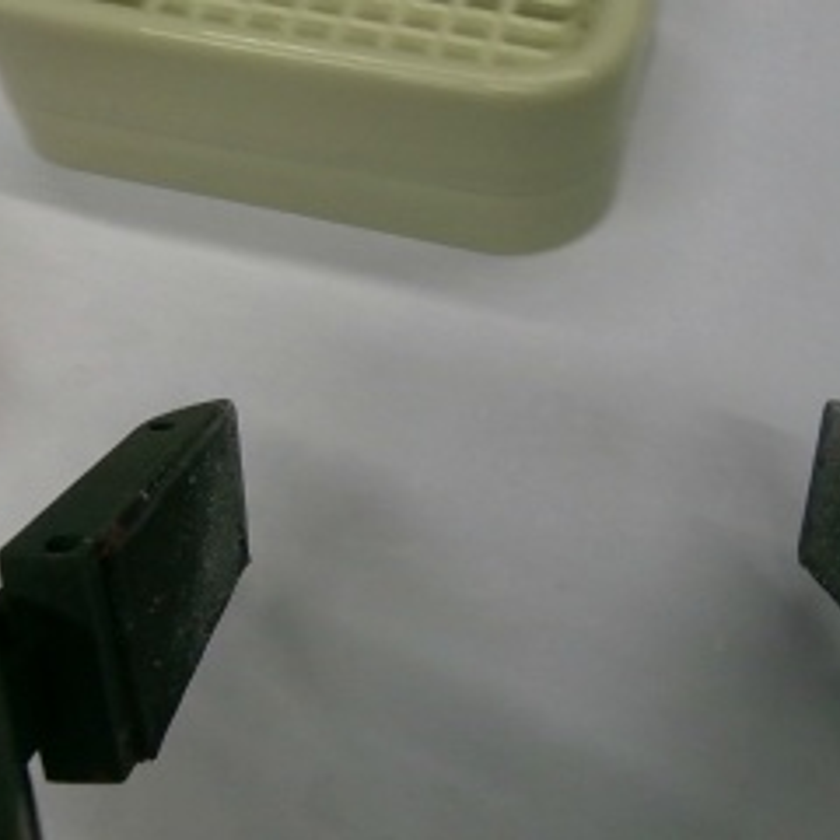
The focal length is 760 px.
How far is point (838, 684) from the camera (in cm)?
10.1
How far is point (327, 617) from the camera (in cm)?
10.6
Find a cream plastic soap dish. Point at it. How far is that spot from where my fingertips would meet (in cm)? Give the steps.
Where the fingertips would meet: pixel (520, 463), depth ≈ 11.2 cm
Cream plastic soap dish: pixel (418, 117), depth ≈ 11.8 cm
Forward = object depth − fingertip depth = 11.8 − 11.2 = 0.6 cm
Right of the fingertips ≈ -1.5 cm
Down from the fingertips ≈ -5.3 cm
Distance = √(forward² + right² + down²) = √(0.6² + (-1.5)² + (-5.3)²) = 5.5 cm
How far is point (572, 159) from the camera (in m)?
0.124
